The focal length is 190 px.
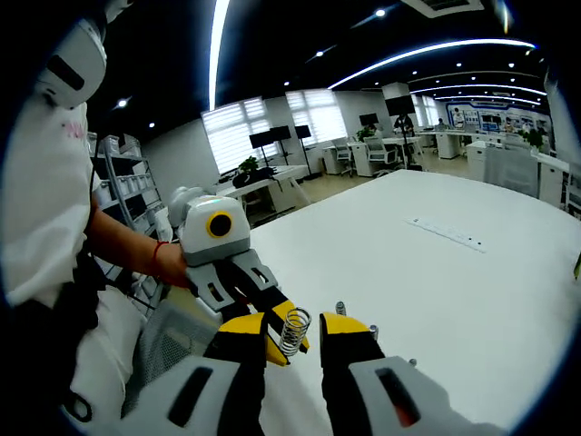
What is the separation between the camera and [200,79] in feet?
8.147

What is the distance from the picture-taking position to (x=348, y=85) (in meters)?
4.586

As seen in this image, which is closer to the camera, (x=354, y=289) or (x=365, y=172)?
(x=354, y=289)

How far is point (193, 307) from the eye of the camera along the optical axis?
1.557 m

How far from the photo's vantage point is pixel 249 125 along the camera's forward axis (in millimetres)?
4207

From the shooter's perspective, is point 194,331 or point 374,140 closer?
point 194,331

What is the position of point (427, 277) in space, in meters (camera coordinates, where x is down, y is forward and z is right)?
(0.112, 0.326, 0.284)

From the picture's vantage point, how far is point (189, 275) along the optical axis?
0.170m

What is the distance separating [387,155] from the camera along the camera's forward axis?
3121 mm

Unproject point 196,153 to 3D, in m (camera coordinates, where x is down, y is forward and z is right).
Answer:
(-1.678, 3.880, -2.297)

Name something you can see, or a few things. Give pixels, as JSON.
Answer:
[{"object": "small steel spring", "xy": [292, 329]}]

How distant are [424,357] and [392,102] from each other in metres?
3.926

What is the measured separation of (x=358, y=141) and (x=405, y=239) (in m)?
4.418

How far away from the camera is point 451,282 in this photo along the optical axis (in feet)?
0.925

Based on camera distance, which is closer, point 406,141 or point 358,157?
point 406,141

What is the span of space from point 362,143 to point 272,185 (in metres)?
2.223

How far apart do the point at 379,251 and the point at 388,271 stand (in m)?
0.082

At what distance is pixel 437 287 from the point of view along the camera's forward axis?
0.292 m
